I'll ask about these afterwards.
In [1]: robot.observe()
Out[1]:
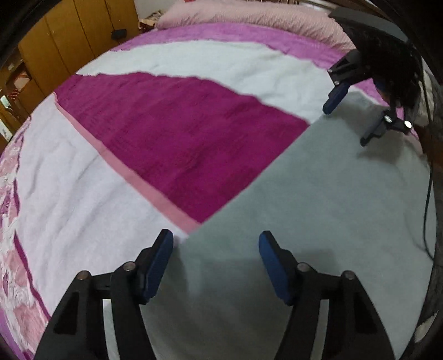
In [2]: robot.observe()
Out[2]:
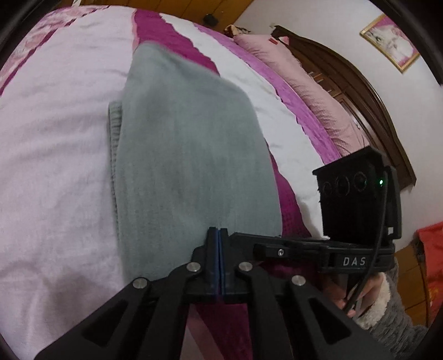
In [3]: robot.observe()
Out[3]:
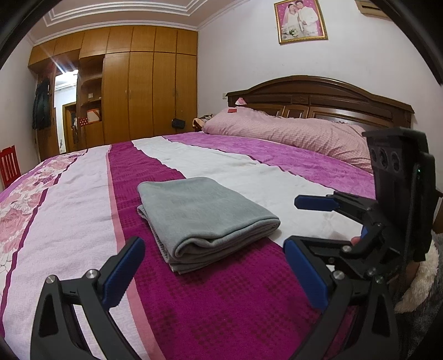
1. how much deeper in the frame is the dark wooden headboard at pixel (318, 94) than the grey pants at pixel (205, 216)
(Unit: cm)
It's 89.3 cm farther away.
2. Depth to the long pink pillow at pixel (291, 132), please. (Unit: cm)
89.2 cm, roughly.
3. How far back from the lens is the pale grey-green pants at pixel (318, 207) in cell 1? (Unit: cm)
It's roughly 12.0 cm from the lens.
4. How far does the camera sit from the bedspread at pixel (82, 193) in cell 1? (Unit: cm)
That's 15.6 cm.
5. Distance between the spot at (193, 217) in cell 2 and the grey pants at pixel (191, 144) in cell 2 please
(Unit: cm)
Just about 6.0 cm.
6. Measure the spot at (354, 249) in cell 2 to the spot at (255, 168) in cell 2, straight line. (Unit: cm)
Roughly 11.8 cm in a straight line.
